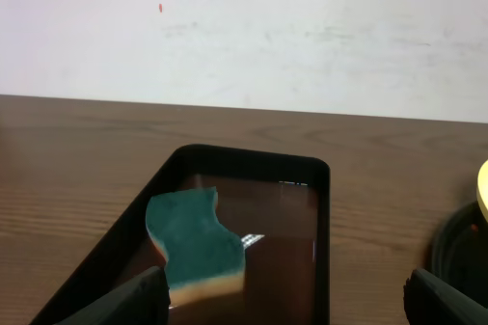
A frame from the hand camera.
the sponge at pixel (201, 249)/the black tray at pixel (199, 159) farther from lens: the black tray
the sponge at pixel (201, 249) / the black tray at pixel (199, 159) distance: 6.1 in
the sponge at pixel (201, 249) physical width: 2.4 in
